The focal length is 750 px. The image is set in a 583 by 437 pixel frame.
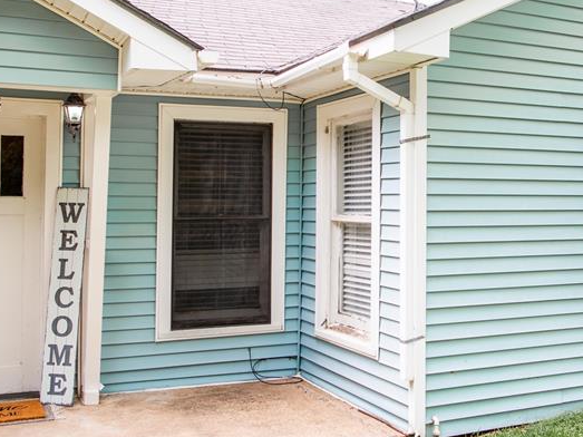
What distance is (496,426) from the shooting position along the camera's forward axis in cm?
486

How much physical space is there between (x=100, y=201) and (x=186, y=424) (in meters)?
1.55

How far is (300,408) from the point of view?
519 centimetres

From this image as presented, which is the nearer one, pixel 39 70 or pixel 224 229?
pixel 39 70

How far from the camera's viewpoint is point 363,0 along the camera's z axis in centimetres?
837

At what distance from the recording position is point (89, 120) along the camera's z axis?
522cm

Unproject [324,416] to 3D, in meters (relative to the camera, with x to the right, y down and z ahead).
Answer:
(0.23, 1.30, 5.01)

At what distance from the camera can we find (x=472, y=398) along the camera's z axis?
4.77m

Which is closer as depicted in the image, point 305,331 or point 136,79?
point 136,79

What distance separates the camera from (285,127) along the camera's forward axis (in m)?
5.93

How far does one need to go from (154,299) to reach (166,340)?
0.32 metres

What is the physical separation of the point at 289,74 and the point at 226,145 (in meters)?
0.91

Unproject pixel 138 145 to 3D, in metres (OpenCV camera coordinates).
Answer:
(-1.10, -0.53, 5.56)

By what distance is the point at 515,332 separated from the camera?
4917 mm

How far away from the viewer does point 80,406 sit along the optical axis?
5298 mm

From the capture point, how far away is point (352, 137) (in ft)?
17.9

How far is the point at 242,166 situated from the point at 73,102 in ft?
4.34

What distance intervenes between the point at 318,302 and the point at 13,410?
218 centimetres

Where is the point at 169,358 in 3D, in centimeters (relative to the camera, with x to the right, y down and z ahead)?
(-89, 103, 573)

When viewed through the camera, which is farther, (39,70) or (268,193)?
(268,193)

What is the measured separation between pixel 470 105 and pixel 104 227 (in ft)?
8.45
